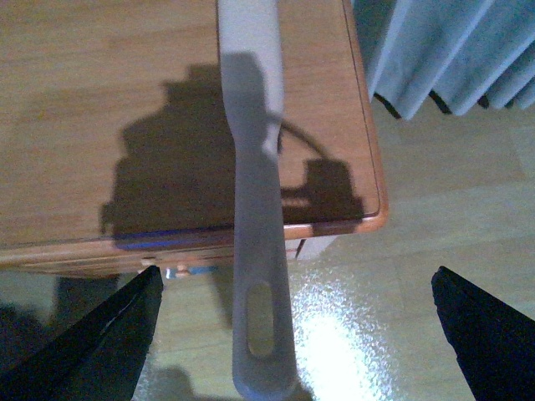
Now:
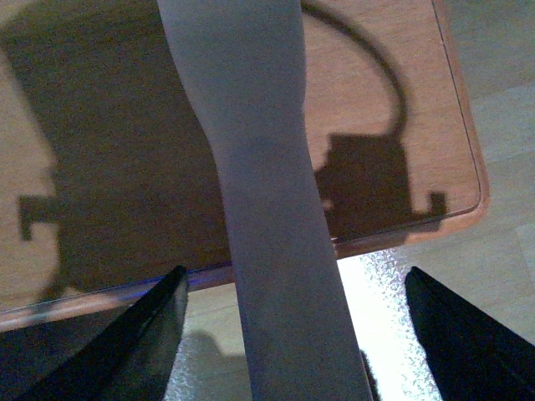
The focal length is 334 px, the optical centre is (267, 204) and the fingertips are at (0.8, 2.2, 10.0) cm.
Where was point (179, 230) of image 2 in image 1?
[196, 203]
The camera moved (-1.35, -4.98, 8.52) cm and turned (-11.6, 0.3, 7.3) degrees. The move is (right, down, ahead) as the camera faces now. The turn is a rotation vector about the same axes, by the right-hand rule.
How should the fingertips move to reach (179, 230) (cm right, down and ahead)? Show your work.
In image 1: (196, 203)
Lens distortion: small
With the camera's turn undone = (196, 203) rotated by (11.6, -0.3, -7.3) degrees = (189, 144)
Disparity in y = 144 - 230 = -86 px
Pixels from centre = 144 - 204 = -60 px
Depth = (focal length * move down - pixels from centre * move ahead) / disparity = (334 * (-4.98) - (-60) * 8.52) / (-86) = (-1663.32 - (-511.2)) / (-86) = -1152.12 / (-86) = 13.4 cm
Right of the camera = (x - centre x) * depth / focal length = (179 - 267) * 13.4 / 334 = -3.5 cm
Down from the camera = (y - centre y) * depth / focal length = (230 - 204) * 13.4 / 334 = 1.0 cm
Offset = (right, down, depth) - fingertips = (-3.5, 1.0, 13.4) - (0.8, 2.2, 10.0) = (-4.3, -1.2, 3.4) cm
Would the fingertips close on that exact spot? no
